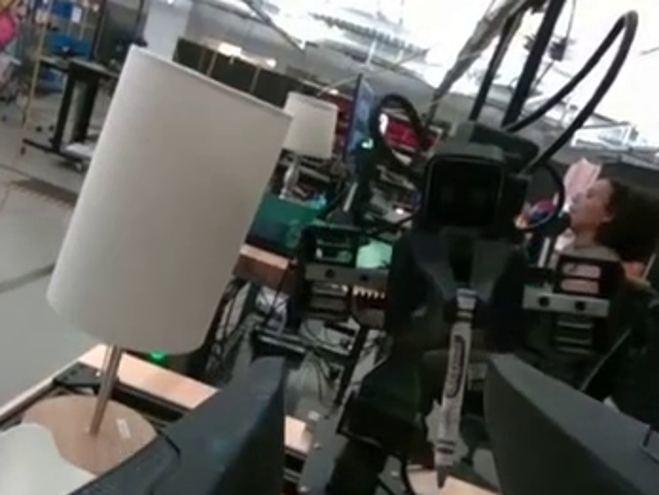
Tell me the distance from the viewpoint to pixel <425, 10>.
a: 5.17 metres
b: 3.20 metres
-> a: 5.17 metres
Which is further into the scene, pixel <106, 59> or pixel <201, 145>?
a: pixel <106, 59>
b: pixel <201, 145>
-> a: pixel <106, 59>
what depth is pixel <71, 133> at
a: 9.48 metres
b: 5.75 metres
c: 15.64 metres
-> b: 5.75 metres
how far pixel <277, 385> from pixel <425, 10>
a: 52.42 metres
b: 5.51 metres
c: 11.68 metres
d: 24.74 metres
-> b: 5.51 metres
